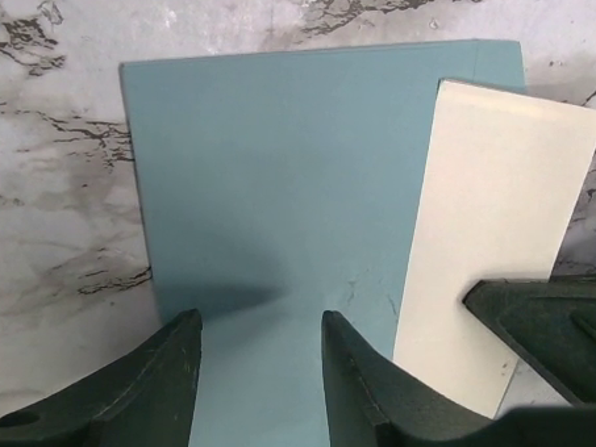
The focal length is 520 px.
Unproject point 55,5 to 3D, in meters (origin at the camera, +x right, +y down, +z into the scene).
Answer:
(-0.052, -0.047, 0.111)

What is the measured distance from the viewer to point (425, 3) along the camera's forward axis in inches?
6.08

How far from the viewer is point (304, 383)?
180 millimetres

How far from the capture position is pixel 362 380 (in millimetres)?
92

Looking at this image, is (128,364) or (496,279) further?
(496,279)

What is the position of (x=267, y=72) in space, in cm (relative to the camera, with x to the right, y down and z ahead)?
(-0.8, -3.9, 13.8)

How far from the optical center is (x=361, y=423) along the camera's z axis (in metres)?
0.077

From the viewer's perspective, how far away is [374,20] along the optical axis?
0.486 ft

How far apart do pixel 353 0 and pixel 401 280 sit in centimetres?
9.4

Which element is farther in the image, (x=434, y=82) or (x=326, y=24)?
(x=434, y=82)

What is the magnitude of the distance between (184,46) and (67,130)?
0.034 metres

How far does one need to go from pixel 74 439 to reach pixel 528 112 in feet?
0.572

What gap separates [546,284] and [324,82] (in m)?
0.114

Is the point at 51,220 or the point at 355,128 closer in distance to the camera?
the point at 51,220

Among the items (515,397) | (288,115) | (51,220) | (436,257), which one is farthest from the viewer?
(515,397)

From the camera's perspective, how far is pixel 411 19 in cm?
15.4

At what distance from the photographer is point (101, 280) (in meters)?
0.135

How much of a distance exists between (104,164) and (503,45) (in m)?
0.131

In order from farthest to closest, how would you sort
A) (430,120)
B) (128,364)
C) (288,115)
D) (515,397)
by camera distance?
1. (515,397)
2. (430,120)
3. (288,115)
4. (128,364)

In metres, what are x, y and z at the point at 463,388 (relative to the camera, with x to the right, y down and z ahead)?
(0.073, 0.073, 0.225)

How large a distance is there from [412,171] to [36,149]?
0.365 feet

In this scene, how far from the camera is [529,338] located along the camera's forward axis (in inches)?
7.59

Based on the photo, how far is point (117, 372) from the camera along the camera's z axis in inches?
3.75
